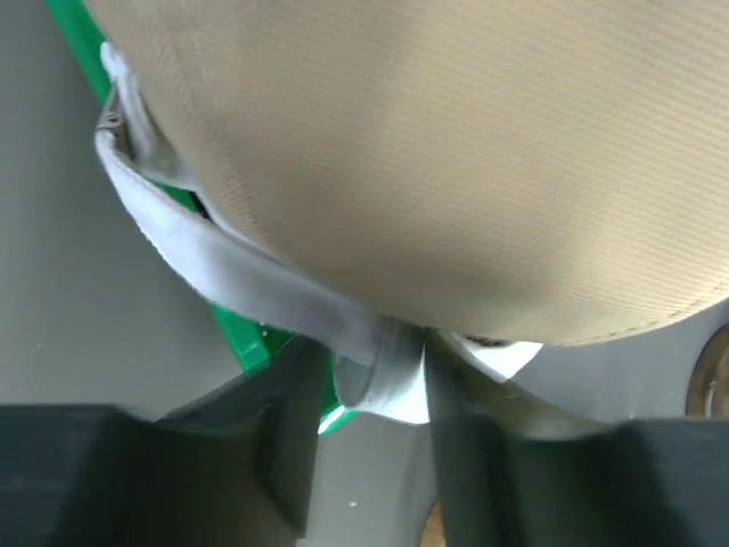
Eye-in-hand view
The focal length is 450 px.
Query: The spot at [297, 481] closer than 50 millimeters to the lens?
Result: No
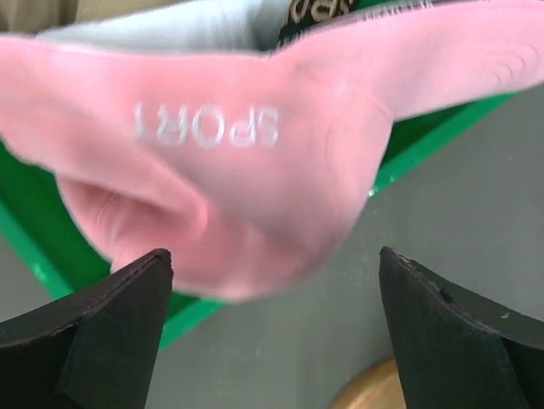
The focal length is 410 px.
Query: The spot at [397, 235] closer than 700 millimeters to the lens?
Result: Yes
